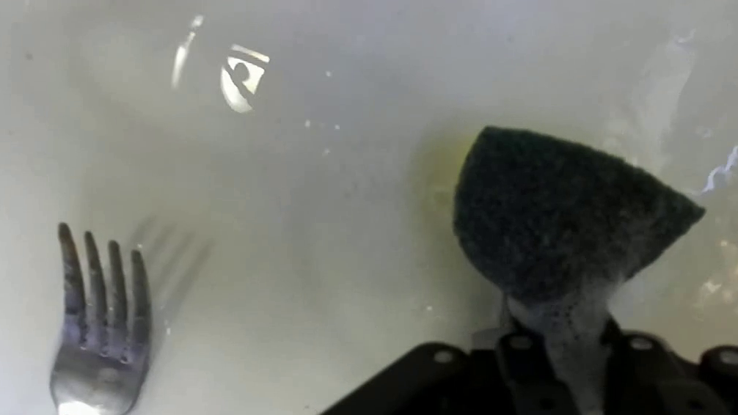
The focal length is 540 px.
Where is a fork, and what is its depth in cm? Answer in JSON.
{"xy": [100, 373], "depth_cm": 17.2}
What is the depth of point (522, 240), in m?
0.142
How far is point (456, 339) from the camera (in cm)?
17.7
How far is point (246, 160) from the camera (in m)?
0.160
